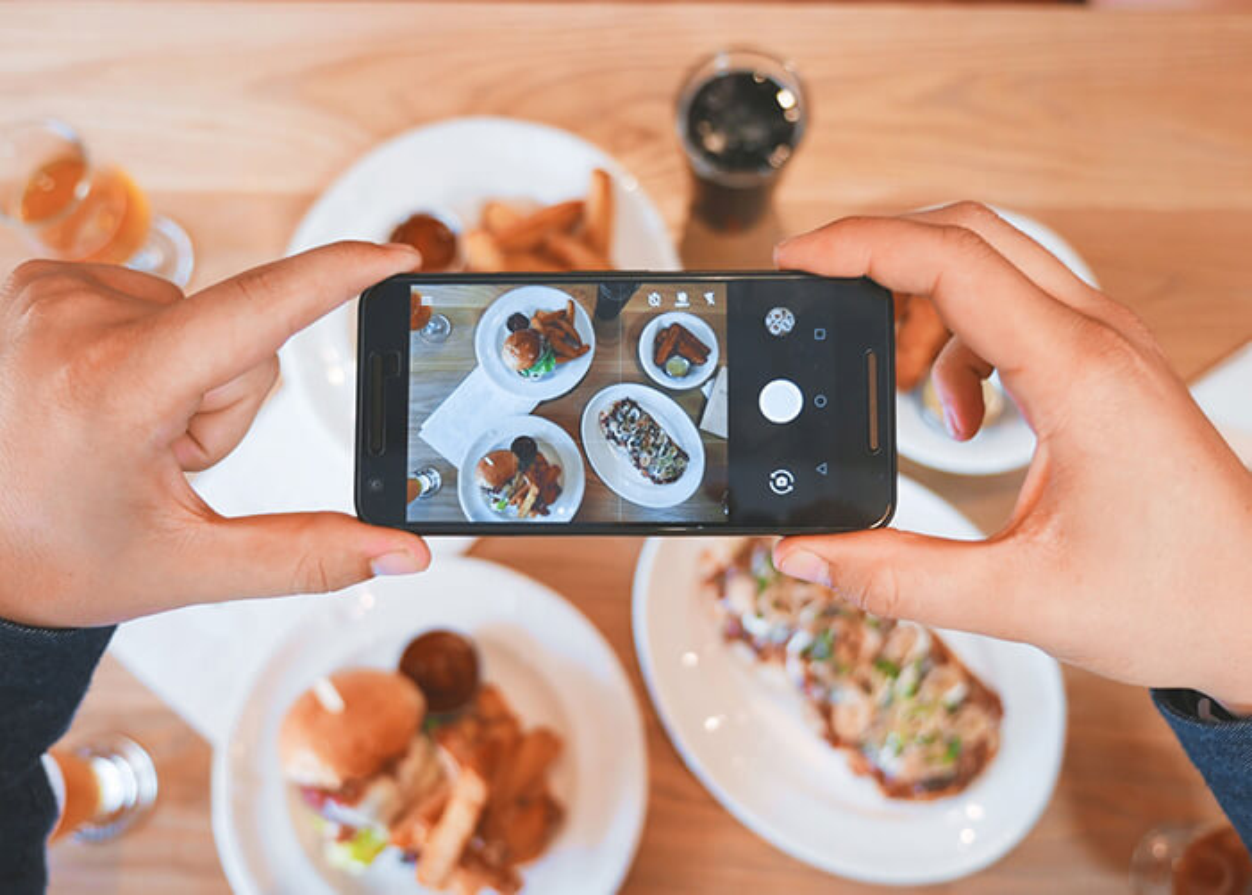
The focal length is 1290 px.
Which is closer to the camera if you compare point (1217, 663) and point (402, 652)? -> point (1217, 663)
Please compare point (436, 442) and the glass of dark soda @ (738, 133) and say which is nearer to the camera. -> point (436, 442)
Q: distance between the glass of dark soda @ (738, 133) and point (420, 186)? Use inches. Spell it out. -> nine inches
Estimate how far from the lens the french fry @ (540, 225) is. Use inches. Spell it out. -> thirty-three inches
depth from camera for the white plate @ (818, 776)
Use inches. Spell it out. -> thirty-three inches
